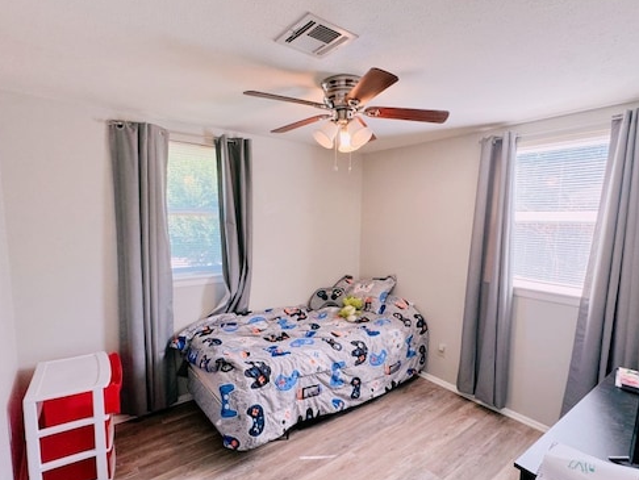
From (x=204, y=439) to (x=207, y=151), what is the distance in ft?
7.49

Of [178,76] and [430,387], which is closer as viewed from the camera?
[178,76]

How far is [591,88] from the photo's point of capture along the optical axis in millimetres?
1992

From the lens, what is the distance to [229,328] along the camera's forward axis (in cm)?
282

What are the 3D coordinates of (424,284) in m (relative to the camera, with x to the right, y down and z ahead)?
(1.04, 0.45, 3.40)

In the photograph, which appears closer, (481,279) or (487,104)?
(487,104)

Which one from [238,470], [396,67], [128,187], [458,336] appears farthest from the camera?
[458,336]

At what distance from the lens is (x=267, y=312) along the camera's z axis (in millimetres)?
3277

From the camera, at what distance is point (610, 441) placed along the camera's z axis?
1228mm

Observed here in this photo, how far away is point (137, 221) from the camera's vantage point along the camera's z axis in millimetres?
2564

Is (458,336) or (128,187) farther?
(458,336)

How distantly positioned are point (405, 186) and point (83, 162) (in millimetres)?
2765

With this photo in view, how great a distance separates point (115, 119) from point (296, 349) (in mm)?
2139

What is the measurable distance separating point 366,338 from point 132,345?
1.79 metres

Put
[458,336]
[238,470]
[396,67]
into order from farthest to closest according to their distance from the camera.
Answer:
[458,336] → [238,470] → [396,67]

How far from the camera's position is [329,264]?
3895mm

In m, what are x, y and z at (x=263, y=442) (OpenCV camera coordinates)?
(-0.36, 1.30, 2.17)

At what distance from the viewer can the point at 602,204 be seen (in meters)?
2.24

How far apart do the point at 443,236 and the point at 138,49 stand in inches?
106

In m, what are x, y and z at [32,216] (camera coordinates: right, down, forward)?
(-1.88, -0.15, 2.33)

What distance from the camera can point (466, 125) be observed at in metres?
2.81

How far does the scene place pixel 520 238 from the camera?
2.78 metres

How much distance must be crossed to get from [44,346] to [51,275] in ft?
1.60
